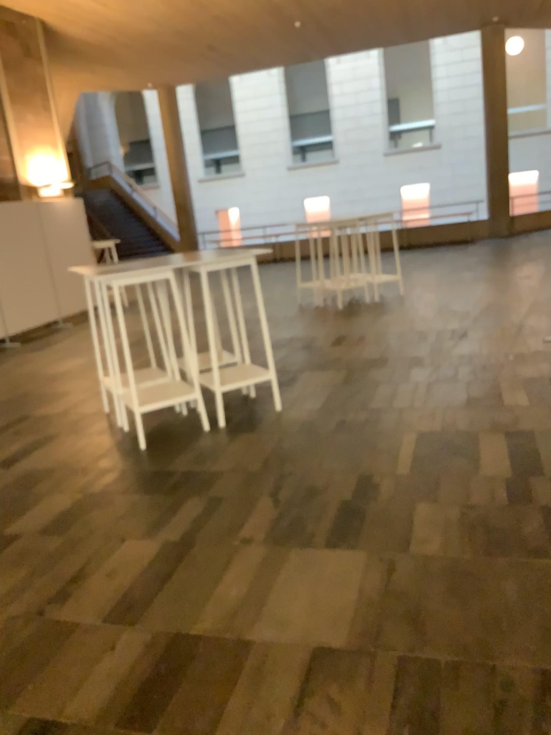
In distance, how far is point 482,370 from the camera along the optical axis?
4742mm

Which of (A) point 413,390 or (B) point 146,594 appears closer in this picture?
(B) point 146,594

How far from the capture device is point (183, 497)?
335 centimetres

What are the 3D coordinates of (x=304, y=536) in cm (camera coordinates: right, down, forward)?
(14, 80, 281)

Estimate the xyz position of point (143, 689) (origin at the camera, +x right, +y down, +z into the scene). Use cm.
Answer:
(-42, 107, 201)

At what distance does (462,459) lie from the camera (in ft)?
11.0

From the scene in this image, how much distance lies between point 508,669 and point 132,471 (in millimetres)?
2459

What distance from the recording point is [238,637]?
220 cm

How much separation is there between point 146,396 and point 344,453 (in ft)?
5.20

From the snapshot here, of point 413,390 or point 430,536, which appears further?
point 413,390

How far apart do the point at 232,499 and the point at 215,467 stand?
453 mm

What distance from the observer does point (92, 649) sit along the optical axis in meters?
2.23

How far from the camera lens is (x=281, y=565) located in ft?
8.54

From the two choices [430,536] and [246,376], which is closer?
[430,536]

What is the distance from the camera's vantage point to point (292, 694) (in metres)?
1.93

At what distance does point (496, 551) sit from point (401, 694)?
859 mm

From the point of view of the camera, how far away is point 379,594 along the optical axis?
7.64 feet

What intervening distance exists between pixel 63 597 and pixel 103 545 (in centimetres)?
39

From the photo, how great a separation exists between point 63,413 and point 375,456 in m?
2.68

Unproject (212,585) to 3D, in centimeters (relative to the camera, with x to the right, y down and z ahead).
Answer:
(-25, 92, 252)

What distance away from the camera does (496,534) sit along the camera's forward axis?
8.62ft
